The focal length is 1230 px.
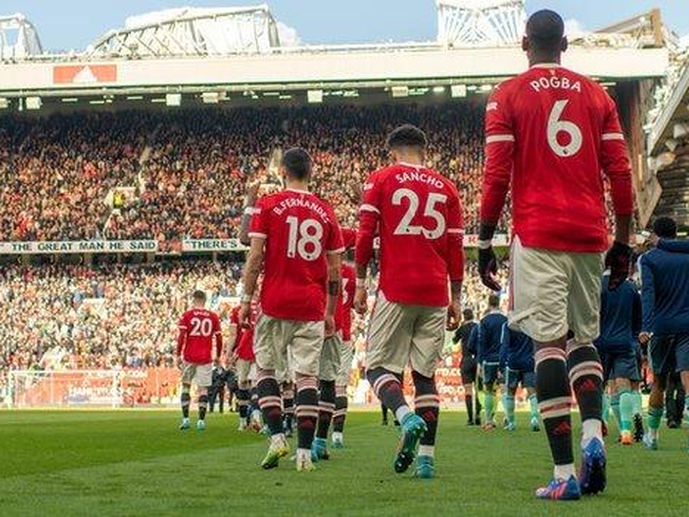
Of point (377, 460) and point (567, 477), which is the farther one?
point (377, 460)

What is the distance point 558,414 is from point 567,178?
3.97 feet

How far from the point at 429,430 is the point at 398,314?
776 millimetres

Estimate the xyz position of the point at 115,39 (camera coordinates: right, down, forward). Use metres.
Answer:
(-10.31, -9.88, 55.25)

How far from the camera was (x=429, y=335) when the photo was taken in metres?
8.11

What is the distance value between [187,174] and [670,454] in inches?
1666

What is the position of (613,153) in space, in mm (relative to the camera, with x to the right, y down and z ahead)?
(1412, -549, 6462)

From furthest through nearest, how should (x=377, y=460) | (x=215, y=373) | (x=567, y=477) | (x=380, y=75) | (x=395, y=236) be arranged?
(x=380, y=75) → (x=215, y=373) → (x=377, y=460) → (x=395, y=236) → (x=567, y=477)

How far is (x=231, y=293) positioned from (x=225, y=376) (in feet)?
45.7

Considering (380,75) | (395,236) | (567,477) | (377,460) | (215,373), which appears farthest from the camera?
(380,75)

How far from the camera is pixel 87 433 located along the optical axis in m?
16.0

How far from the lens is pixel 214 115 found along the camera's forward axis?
2107 inches

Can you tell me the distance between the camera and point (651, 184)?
39.8 meters

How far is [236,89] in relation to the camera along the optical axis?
165 ft

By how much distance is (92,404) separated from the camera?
3705 cm

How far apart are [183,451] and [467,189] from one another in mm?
38031

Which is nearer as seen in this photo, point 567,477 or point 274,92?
point 567,477

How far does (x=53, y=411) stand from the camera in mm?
31206

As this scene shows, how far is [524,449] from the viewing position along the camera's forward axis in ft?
38.3

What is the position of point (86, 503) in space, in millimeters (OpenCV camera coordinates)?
(-1310, 1239, 6219)

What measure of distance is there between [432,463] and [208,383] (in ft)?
36.3

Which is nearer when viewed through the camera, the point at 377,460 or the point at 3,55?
the point at 377,460

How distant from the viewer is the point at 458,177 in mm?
49372
